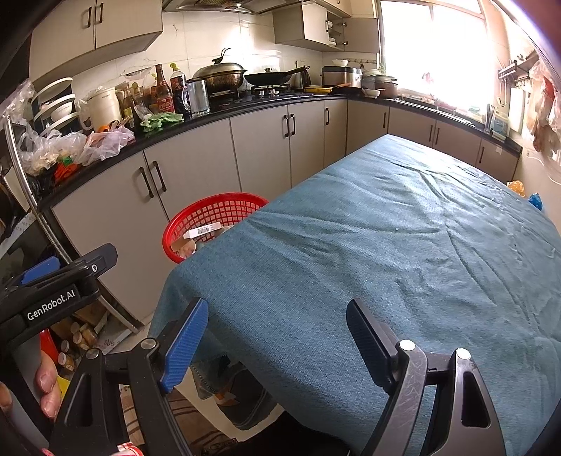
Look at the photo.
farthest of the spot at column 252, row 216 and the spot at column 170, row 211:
spot at column 170, row 211
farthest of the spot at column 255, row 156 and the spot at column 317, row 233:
spot at column 255, row 156
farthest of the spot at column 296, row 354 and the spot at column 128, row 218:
spot at column 128, row 218
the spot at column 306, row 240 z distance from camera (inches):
8.6
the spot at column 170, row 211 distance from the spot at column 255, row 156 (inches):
19.3
